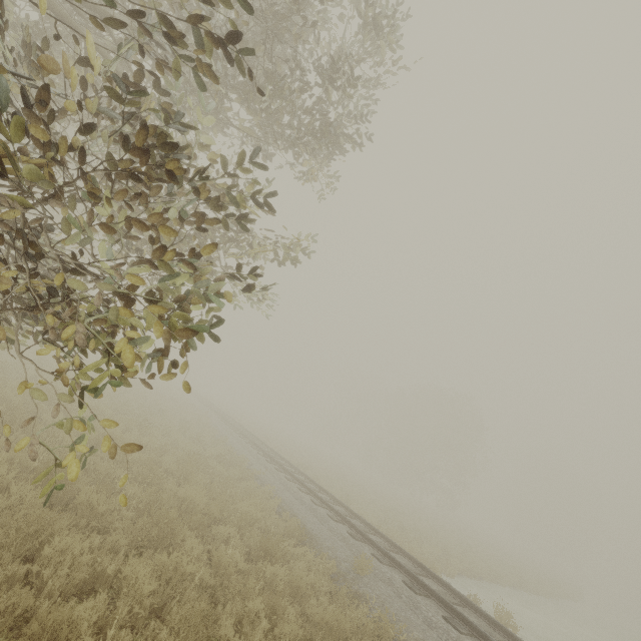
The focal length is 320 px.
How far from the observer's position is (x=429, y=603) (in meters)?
7.55

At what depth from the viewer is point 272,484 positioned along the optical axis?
12766 millimetres

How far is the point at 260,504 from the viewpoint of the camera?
8750 millimetres

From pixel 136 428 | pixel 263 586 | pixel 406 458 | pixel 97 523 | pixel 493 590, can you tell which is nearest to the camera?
pixel 97 523

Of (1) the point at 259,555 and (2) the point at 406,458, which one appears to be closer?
(1) the point at 259,555

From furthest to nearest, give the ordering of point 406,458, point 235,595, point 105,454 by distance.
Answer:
point 406,458
point 105,454
point 235,595

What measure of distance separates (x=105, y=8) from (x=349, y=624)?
11.4 metres

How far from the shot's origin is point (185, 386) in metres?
2.36

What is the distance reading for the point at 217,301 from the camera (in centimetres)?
278

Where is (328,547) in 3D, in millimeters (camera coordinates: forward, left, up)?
(8711, -204, -6166)

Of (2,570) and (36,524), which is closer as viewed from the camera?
(2,570)

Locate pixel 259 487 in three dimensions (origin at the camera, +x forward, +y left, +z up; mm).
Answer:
(11602, 2193, -6036)

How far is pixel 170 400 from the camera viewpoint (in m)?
24.7

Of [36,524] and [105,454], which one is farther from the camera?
[105,454]

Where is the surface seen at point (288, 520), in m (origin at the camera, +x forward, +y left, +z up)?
(9.05, 0.89, -5.64)

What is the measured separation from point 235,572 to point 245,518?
1860 mm

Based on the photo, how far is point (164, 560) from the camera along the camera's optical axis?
4.57m

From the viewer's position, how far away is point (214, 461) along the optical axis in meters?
12.1
